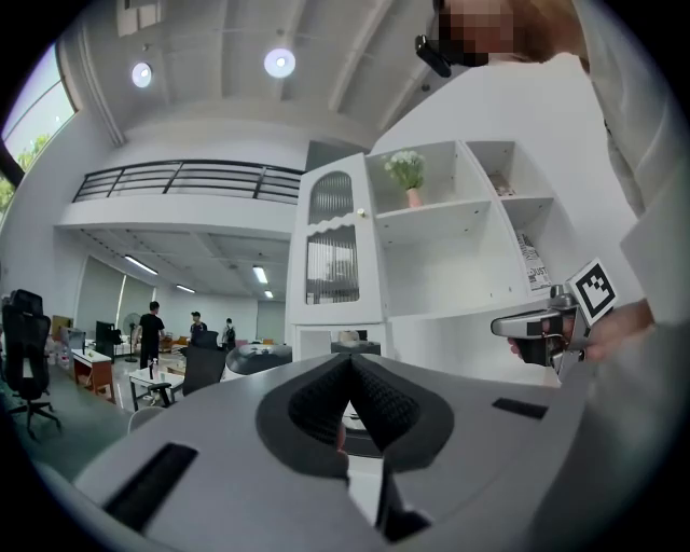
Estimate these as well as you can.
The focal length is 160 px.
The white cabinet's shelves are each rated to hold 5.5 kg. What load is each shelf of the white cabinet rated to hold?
5.5 kg per shelf

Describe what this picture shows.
A wide-angle view from a gripper shows a white cabinet with a vase of flowers, a person at the right holding a device, and a large office-like room with people in the background.

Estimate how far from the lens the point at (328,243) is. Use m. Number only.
0.53

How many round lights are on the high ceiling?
There are two round lights on the high ceiling.

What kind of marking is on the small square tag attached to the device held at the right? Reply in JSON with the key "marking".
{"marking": "black and white square marker pattern"}

